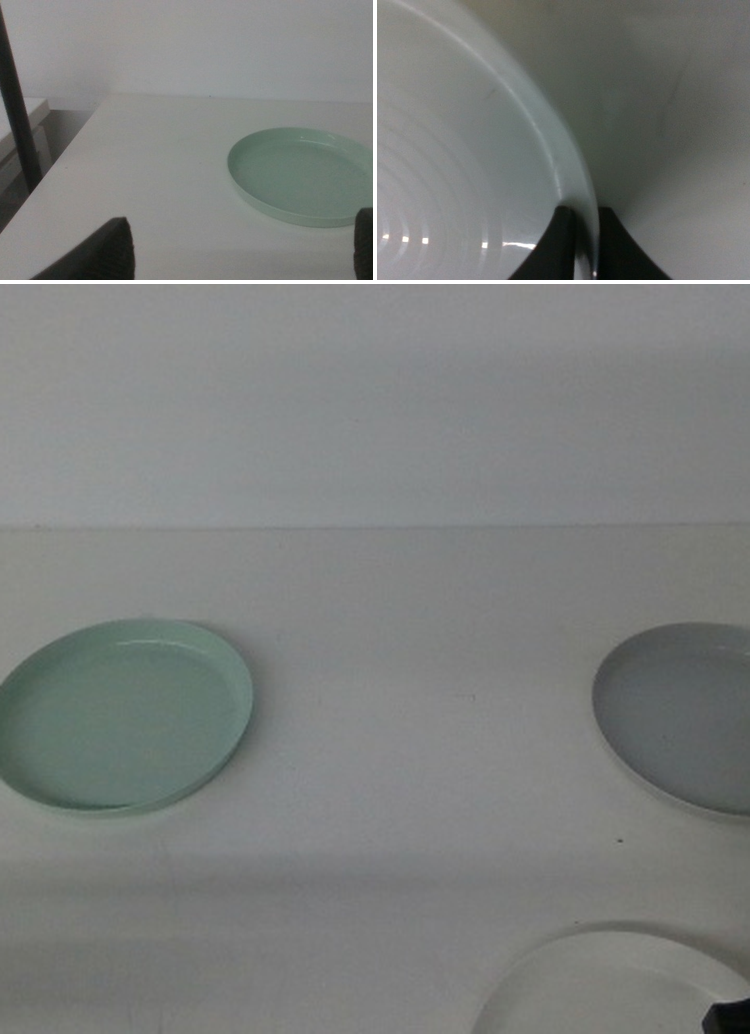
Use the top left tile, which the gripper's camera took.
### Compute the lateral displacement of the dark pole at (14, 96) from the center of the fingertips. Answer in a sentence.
Compared with the fingertips, the dark pole at (14, 96) sits off to the side by 22.9 cm to the left.

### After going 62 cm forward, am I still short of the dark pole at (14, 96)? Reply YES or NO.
NO

